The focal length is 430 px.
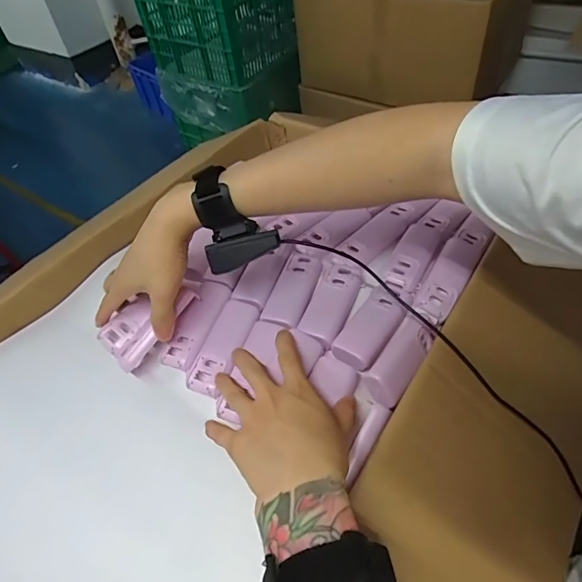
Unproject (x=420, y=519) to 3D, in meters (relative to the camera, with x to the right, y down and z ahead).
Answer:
(0.099, 0.175, 0.329)

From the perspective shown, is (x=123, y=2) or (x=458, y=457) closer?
(x=458, y=457)

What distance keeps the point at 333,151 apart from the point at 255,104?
1337mm

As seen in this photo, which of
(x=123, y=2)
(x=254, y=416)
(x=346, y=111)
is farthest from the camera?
(x=123, y=2)

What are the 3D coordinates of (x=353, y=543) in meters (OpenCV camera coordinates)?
(0.033, 0.134, 0.229)

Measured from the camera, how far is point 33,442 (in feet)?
1.496

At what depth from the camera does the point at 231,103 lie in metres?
1.530

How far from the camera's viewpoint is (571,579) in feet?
1.267

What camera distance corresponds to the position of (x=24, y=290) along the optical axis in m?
0.488

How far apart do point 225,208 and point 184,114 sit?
4.928 feet

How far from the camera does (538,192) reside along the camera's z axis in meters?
0.257

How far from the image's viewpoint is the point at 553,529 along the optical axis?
375 mm

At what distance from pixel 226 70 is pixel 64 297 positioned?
1225 mm

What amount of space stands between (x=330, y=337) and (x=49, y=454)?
32.3 cm

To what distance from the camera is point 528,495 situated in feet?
1.250

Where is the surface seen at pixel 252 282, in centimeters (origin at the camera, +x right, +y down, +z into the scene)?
(-4.4, -1.0, 49.2)

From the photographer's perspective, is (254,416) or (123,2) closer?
(254,416)

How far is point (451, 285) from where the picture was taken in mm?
471

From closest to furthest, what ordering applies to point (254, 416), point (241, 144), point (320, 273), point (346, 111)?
point (254, 416)
point (320, 273)
point (241, 144)
point (346, 111)

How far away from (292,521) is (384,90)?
1.514 meters

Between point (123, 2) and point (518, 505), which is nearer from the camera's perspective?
point (518, 505)

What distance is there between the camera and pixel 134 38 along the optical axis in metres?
2.377

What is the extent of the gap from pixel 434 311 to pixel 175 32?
1461 millimetres
